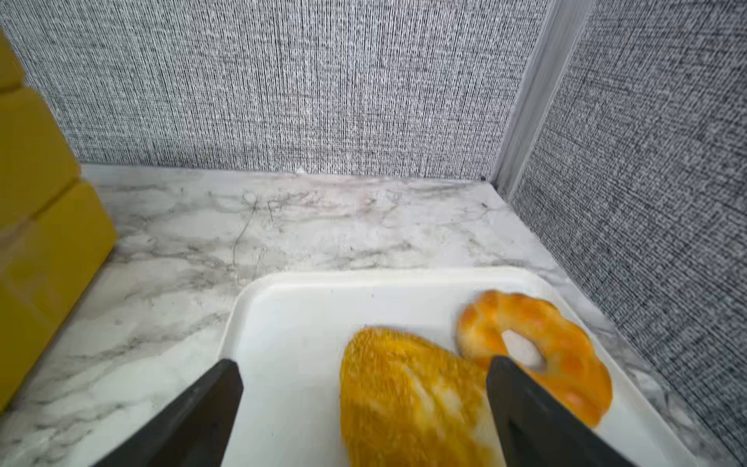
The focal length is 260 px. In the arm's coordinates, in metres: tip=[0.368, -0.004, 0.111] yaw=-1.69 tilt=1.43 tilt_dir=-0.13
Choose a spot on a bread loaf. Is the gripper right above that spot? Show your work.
Bread loaf: at (404, 396)
Going straight down, the gripper lands at: (357, 450)
Offset right in the picture ≈ 0.023 m
Offset up in the picture ≈ 0.018 m
Picture right, in the arm's axes = (cos(yaw), sin(yaw)) = (cos(-1.69), sin(-1.69)) = (-0.119, -0.993)
Picture up, in the arm's axes = (-sin(yaw), cos(yaw)) = (0.993, -0.119)
Move = offset right × picture right + offset up × picture up = 0.023 × (-0.119, -0.993) + 0.018 × (0.993, -0.119) = (0.015, -0.025) m
Goal = tip + move = (0.368, -0.004) + (0.015, -0.025) = (0.383, -0.029) m
Length of the move = √(0.015² + (-0.025)²) = 0.029 m
Lined up (within 0.02 m)? 0.029 ≥ 0.02, so no
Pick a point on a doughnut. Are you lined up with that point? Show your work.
Doughnut: at (537, 343)
Going straight down, the gripper lands at: (357, 450)
Offset right in the picture ≈ 0.146 m
Offset up in the picture ≈ 0.077 m
Picture right, in the arm's axes = (cos(yaw), sin(yaw)) = (cos(-1.69), sin(-1.69)) = (-0.119, -0.993)
Picture up, in the arm's axes = (-sin(yaw), cos(yaw)) = (0.993, -0.119)
Move = offset right × picture right + offset up × picture up = 0.146 × (-0.119, -0.993) + 0.077 × (0.993, -0.119) = (0.059, -0.154) m
Goal = tip + move = (0.368, -0.004) + (0.059, -0.154) = (0.427, -0.158) m
Length of the move = √(0.059² + (-0.154)²) = 0.165 m
Lined up (within 0.02 m)? 0.165 ≥ 0.02, so no
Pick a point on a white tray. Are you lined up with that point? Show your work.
White tray: at (283, 315)
Going straight down, the gripper lands at: (357, 450)
Offset right in the picture ≈ -0.068 m
Offset up in the picture ≈ 0.101 m
Picture right, in the arm's axes = (cos(yaw), sin(yaw)) = (cos(-1.69), sin(-1.69)) = (-0.119, -0.993)
Picture up, in the arm's axes = (-sin(yaw), cos(yaw)) = (0.993, -0.119)
Move = offset right × picture right + offset up × picture up = -0.068 × (-0.119, -0.993) + 0.101 × (0.993, -0.119) = (0.108, 0.056) m
Goal = tip + move = (0.368, -0.004) + (0.108, 0.056) = (0.476, 0.052) m
Length of the move = √(0.108² + 0.056²) = 0.122 m
Lined up (within 0.02 m)? 0.122 ≥ 0.02, so no
